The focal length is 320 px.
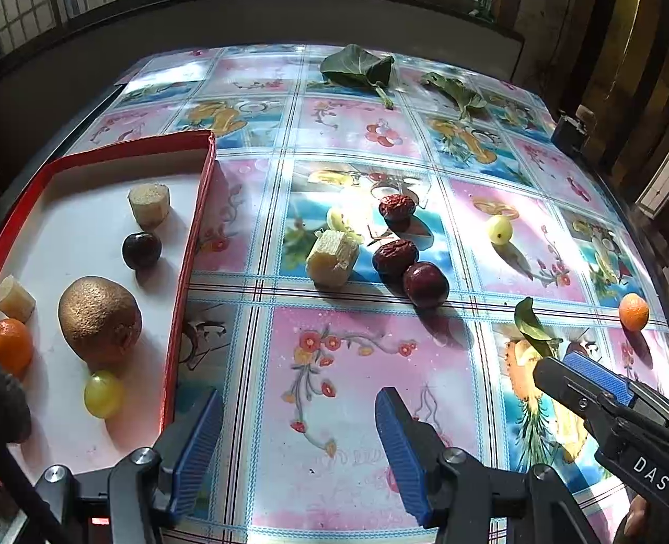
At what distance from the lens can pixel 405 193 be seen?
0.265 m

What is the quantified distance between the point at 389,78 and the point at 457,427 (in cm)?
45.6

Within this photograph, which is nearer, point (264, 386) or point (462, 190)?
point (264, 386)

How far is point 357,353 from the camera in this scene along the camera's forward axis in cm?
17.8

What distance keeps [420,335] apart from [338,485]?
99 mm

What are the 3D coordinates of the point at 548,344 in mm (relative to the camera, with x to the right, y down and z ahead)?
(160, 48, 196)

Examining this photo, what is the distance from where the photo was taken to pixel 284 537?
114 millimetres

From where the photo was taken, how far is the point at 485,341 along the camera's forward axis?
19.2cm

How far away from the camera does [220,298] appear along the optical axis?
0.189 meters

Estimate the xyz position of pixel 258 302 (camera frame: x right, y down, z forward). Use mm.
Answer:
(-46, 18, 191)

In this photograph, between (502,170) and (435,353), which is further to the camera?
(502,170)

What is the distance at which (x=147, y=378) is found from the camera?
150 millimetres

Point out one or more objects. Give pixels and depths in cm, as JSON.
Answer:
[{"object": "sugarcane chunk", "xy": [333, 258], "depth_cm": 18.6}, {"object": "red-rimmed white tray", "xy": [193, 228], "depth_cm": 18.2}, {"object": "green grape", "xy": [103, 394], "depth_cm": 12.3}, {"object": "kiwi", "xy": [99, 319], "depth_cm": 12.8}, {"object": "dark plum", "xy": [141, 250], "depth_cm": 18.1}]

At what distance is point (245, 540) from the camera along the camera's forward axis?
111 mm

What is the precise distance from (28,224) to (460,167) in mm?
437

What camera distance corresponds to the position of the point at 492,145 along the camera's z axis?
356 millimetres

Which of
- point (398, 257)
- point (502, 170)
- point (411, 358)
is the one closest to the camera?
point (411, 358)

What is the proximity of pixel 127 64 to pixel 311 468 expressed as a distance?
5.106 feet
